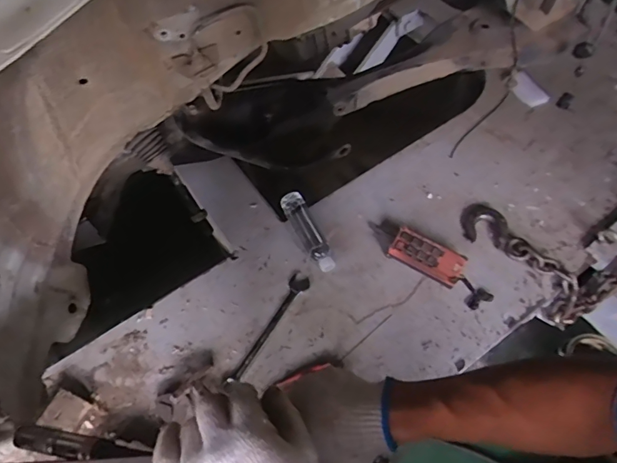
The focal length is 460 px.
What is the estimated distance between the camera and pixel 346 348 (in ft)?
3.183

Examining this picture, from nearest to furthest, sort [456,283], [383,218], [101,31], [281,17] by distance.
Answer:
1. [101,31]
2. [281,17]
3. [456,283]
4. [383,218]

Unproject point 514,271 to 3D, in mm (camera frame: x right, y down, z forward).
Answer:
(464, 90, 1040)

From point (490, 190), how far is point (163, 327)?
33.32 inches

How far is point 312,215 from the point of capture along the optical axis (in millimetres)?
1097

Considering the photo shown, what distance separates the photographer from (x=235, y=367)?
96.9 cm

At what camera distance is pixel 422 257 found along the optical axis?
40.54 inches

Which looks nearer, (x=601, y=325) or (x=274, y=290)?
(x=274, y=290)

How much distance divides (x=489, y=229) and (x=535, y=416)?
0.734m

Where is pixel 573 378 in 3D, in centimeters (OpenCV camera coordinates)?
(23.7, 13.2, 41.4)

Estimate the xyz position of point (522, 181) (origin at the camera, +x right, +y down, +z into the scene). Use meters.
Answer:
(0.545, -0.127, 1.179)

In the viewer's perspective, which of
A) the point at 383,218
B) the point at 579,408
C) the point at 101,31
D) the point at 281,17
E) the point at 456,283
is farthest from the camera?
the point at 383,218

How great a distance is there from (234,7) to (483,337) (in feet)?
2.623

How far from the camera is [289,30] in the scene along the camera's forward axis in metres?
0.593

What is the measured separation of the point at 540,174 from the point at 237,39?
3.005 feet

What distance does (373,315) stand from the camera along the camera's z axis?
3.291 feet

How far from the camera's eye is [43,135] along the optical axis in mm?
526

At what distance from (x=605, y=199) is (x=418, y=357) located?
637 mm

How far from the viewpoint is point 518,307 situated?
1.000 m

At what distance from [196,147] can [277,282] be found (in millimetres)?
377

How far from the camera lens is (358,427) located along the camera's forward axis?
408 mm

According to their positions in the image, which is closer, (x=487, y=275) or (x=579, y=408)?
(x=579, y=408)

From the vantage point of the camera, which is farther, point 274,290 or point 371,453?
point 274,290
